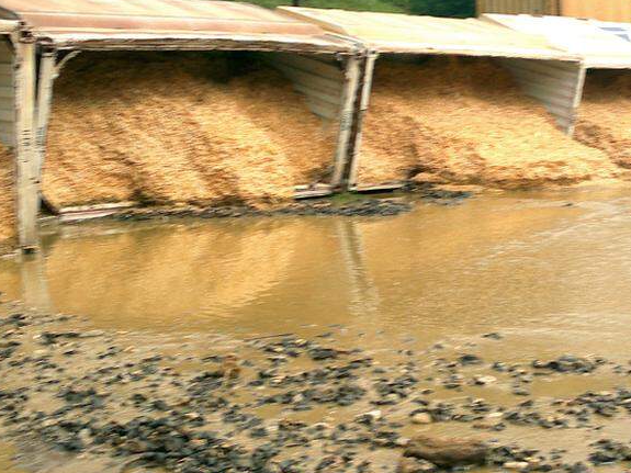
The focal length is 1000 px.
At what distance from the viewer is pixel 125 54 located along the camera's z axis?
14364mm

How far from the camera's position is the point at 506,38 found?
17.0 metres

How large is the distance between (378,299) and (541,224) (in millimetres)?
4282

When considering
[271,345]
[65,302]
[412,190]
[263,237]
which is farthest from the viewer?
[412,190]

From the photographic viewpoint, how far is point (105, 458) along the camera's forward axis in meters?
5.46

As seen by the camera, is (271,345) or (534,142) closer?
(271,345)

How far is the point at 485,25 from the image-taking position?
18.4 metres

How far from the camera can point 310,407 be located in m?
6.07

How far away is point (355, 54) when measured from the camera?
1407 centimetres

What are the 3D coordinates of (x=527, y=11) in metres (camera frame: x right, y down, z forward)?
(5.27, -5.60, 24.29)

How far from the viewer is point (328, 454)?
533 cm

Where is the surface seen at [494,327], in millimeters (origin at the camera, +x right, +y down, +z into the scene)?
(1388, 706, 7728)

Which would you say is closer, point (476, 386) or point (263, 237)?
point (476, 386)

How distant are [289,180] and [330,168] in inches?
37.6

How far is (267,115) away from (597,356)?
8.73m

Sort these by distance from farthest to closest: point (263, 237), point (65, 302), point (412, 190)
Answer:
1. point (412, 190)
2. point (263, 237)
3. point (65, 302)

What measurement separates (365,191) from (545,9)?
1079 cm

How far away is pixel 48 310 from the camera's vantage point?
28.7ft

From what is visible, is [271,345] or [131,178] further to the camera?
[131,178]

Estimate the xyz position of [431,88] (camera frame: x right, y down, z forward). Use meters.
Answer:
(1.98, -2.52, 16.79)

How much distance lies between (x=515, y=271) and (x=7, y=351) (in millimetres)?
4791

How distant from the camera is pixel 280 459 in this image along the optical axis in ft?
17.4

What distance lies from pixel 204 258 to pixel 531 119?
8259 millimetres
